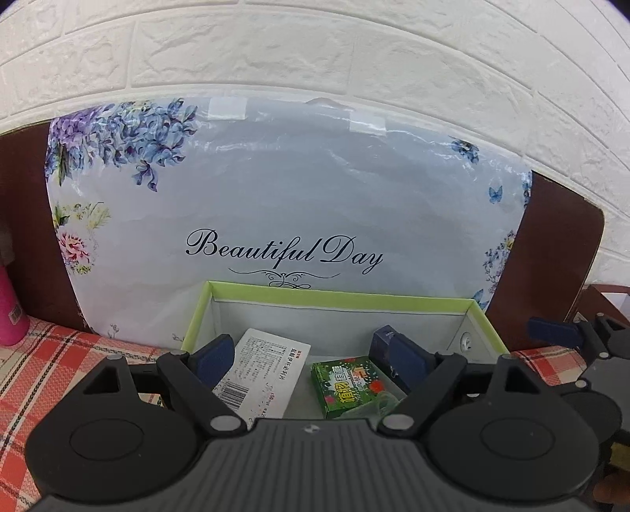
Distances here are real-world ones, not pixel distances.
how far between point (169, 38) and point (295, 90)
Tell me briefly.
The Euclidean distance from point (169, 38) to point (295, 90) measures 124 mm.

Range to point (479, 301)? Tell me briefly.
Along the camera's viewing axis, point (479, 301) is 294 mm out.

Depth of point (151, 374) from the viewer? Answer in a sentence.
From where the picture was taken, point (151, 374) is about 87 mm away.

Camera-to-point (169, 38) range? Tell me briefly.
Point (169, 38) sits 169 mm from the camera.

